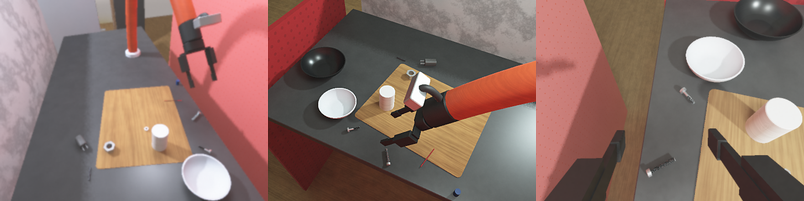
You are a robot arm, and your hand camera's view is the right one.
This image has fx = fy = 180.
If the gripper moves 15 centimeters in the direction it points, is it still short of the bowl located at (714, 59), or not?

yes

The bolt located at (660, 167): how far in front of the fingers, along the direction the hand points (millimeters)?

110 millimeters

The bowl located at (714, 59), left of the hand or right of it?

right

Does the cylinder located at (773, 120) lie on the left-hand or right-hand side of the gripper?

right

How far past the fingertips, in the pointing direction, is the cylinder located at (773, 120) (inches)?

3.4 inches

